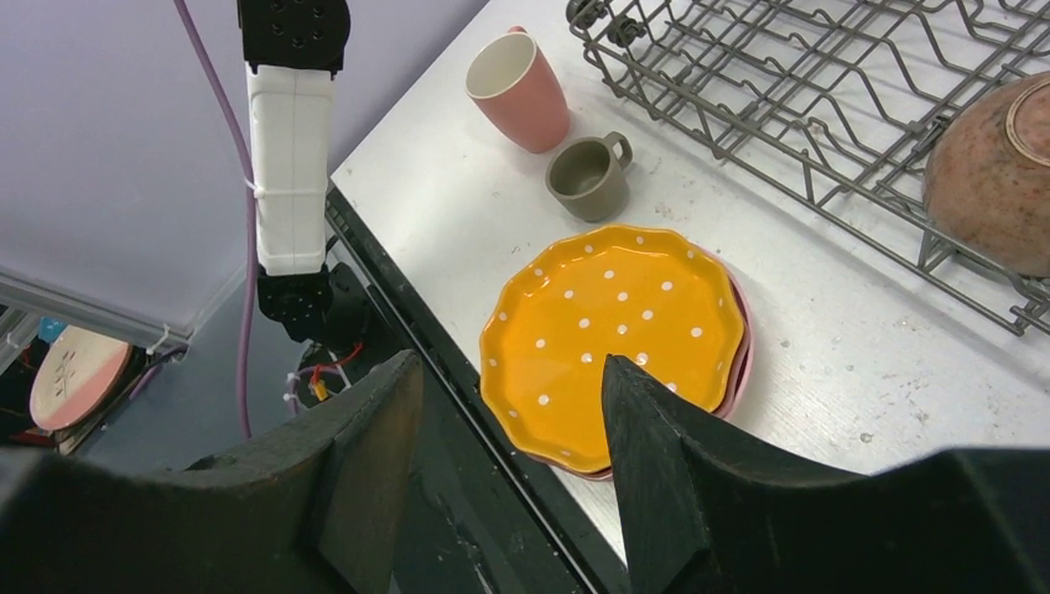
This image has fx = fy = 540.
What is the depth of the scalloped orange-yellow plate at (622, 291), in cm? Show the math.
Real span ~ 19.4 cm
Opposite edges: (488, 406), (727, 276)
Span in pixels = sqrt((727 - 488)**2 + (406 - 276)**2) = 272 px
Distance = focal length * real span / span in pixels = 540 * 19.4 / 272 = 38.5 cm
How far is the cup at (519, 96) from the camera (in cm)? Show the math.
Real span ~ 7.4 cm
Opposite edges: (492, 121), (551, 70)
Span in pixels = sqrt((551 - 492)**2 + (121 - 70)**2) = 78 px
Distance = focal length * real span / span in pixels = 540 * 7.4 / 78 = 51.2 cm
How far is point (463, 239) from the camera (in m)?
0.59
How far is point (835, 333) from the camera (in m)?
0.37
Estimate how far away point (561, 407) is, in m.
0.39
